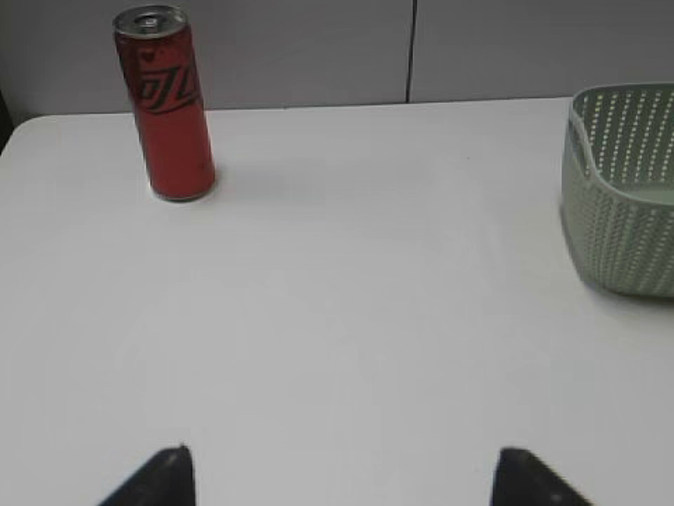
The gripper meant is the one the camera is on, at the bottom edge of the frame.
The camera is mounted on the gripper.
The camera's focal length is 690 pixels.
left or right from the fingertips to the red drink can = left
Cam view up-or-down from the tool axis for the red drink can = up
remaining stroke from the gripper tips to the red drink can = 15.9 inches
